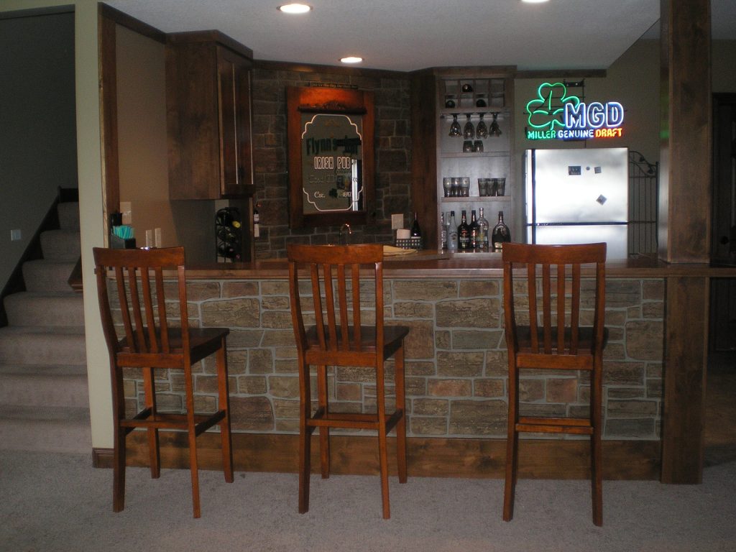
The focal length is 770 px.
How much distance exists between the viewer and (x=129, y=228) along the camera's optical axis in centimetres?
402

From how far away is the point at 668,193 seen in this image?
371 cm

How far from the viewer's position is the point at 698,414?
12.1 feet

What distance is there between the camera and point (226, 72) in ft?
16.7

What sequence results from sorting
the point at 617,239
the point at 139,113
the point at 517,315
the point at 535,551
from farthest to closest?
the point at 617,239, the point at 139,113, the point at 517,315, the point at 535,551

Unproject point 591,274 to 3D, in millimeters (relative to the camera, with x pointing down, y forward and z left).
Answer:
(-8, 3561, -1030)

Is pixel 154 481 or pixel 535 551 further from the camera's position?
pixel 154 481

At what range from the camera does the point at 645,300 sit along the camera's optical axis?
371cm

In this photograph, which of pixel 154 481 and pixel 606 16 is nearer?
pixel 154 481

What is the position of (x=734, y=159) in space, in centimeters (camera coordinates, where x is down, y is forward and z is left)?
(-100, 665, -315)

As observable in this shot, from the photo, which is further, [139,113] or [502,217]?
[502,217]

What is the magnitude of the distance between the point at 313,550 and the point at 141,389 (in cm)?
147

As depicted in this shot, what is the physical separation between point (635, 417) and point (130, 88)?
127 inches

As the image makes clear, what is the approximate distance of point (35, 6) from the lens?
4.10 m

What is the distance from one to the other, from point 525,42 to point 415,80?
4.42 feet

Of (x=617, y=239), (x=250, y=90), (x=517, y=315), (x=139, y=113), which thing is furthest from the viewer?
(x=617, y=239)

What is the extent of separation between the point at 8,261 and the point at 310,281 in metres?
3.85

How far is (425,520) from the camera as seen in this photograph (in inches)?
133

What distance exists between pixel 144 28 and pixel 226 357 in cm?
209

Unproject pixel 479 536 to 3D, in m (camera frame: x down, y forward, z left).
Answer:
(1.08, 3.21, -0.46)

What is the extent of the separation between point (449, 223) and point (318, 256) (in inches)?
149

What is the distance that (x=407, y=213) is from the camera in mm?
6887

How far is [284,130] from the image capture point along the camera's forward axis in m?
6.28
